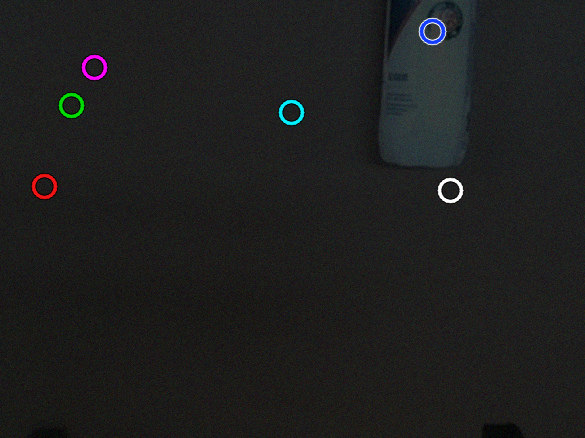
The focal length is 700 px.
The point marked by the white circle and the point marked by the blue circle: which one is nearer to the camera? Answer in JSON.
{"estimate": "point marked by the blue circle"}
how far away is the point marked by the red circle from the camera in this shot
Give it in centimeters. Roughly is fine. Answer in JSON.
{"estimate_cm": 65}
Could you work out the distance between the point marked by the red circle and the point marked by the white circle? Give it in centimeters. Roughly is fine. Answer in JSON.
{"estimate_cm": 37}
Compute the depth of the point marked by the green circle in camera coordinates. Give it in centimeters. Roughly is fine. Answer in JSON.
{"estimate_cm": 63}
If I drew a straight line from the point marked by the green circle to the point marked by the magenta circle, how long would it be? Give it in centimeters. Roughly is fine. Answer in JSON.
{"estimate_cm": 4}
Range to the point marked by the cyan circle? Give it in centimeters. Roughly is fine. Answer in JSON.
{"estimate_cm": 62}
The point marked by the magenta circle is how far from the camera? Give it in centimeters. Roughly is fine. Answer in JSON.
{"estimate_cm": 62}
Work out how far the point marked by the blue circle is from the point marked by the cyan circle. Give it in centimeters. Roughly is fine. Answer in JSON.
{"estimate_cm": 15}
